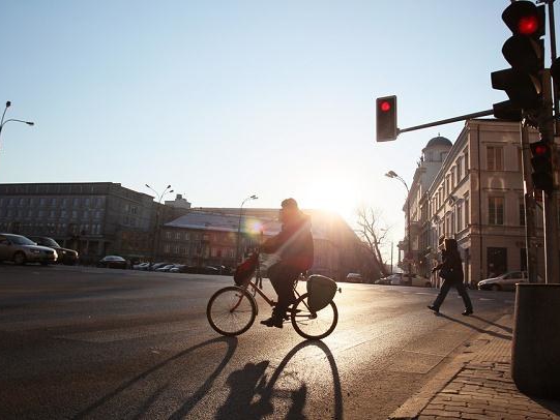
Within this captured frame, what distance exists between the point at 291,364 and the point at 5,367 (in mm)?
2600

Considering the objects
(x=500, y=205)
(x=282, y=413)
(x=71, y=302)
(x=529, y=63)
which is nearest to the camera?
(x=282, y=413)

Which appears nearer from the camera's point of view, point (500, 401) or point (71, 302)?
point (500, 401)

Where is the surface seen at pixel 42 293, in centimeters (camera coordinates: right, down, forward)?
(-533, 188, 1110)

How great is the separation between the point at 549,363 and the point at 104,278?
1680 cm

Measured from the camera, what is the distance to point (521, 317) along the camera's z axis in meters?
3.96

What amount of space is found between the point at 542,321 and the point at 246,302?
12.7 ft

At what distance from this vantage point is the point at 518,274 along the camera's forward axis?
3172 cm

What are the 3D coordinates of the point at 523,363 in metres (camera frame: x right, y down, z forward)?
(1.97, 1.24, 3.86)

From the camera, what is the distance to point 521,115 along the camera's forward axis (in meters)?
5.59

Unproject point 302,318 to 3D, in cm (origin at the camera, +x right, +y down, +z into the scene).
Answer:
(31, 149, 664)

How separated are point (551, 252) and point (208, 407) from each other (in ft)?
11.7

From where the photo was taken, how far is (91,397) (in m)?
3.53

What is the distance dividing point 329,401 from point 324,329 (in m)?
3.00

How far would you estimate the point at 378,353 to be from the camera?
5988 millimetres

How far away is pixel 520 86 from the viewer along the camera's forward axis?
4.93m

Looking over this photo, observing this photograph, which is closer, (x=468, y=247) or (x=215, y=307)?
(x=215, y=307)

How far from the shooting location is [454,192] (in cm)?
4626

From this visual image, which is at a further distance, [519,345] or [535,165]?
[535,165]

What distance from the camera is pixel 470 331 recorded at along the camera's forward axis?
857 centimetres

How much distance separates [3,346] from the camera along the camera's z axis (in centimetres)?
509

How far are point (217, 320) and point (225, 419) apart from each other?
3.49 metres

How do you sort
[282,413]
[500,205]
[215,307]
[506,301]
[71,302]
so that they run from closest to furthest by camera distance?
[282,413] < [215,307] < [71,302] < [506,301] < [500,205]
